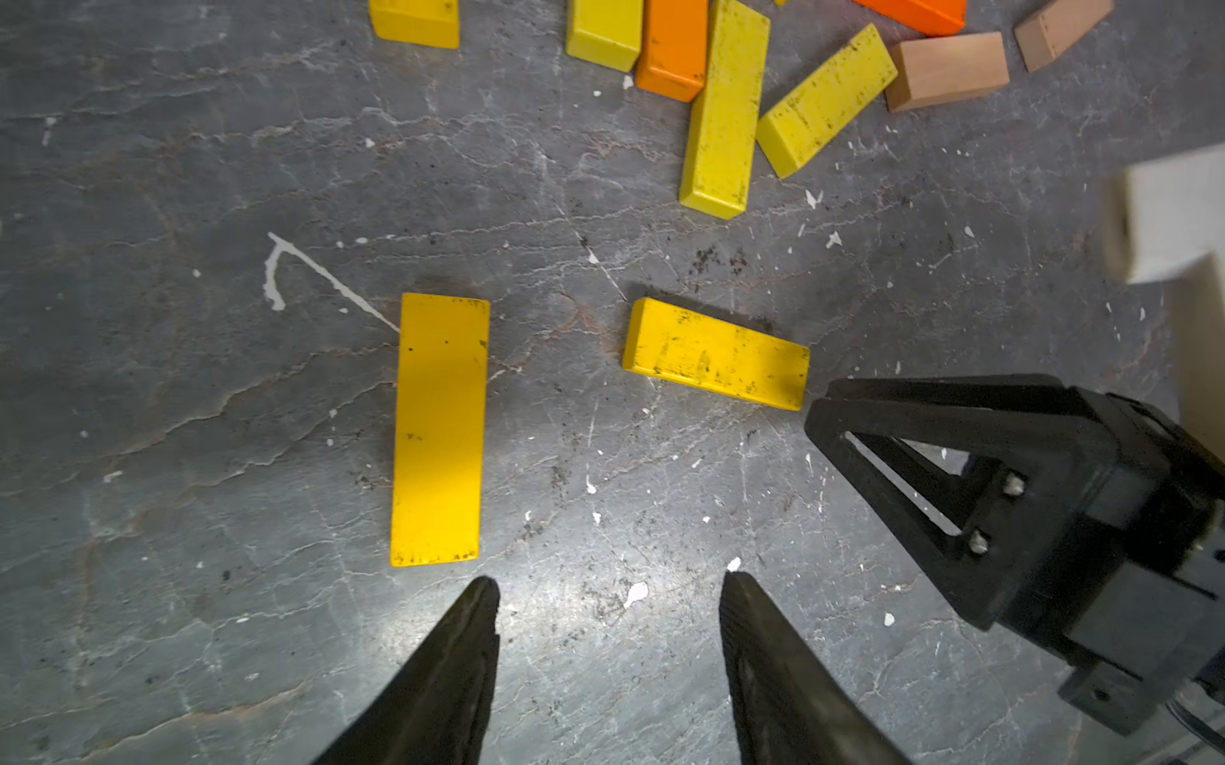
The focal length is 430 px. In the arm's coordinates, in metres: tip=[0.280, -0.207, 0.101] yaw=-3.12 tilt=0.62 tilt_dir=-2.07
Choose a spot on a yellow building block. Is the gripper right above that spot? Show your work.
Yellow building block: pixel (839, 88)
Going straight down, the gripper lands at: (539, 509)
Error right in the picture ≈ 0.147 m
Error up in the picture ≈ 0.188 m
Picture right, in the arm's axes = (cos(yaw), sin(yaw)) = (cos(-3.12), sin(-3.12)) = (-1.000, -0.022)
Picture up, in the arm's axes = (-sin(yaw), cos(yaw)) = (0.022, -1.000)
Move = error right * picture right + error up * picture up = 0.147 * (-1.000, -0.022) + 0.188 * (0.022, -1.000) = (-0.143, -0.191) m
New position = tip + move = (0.280, -0.207) + (-0.143, -0.191) = (0.137, -0.398) m
Distance to move = sqrt((-0.143)^2 + (-0.191)^2) = 0.239 m
Lined up (within 0.02 m)? 0.239 >= 0.02, so no
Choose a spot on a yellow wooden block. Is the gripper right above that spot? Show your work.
Yellow wooden block: pixel (716, 173)
Going straight down, the gripper lands at: (539, 509)
Error right in the picture ≈ 0.076 m
Error up in the picture ≈ 0.136 m
Picture right, in the arm's axes = (cos(yaw), sin(yaw)) = (cos(-3.12), sin(-3.12)) = (-1.000, -0.022)
Picture up, in the arm's axes = (-sin(yaw), cos(yaw)) = (0.022, -1.000)
Move = error right * picture right + error up * picture up = 0.076 * (-1.000, -0.022) + 0.136 * (0.022, -1.000) = (-0.073, -0.138) m
New position = tip + move = (0.280, -0.207) + (-0.073, -0.138) = (0.207, -0.345) m
Distance to move = sqrt((-0.073)^2 + (-0.138)^2) = 0.156 m
Lined up (within 0.02 m)? 0.156 >= 0.02, so no
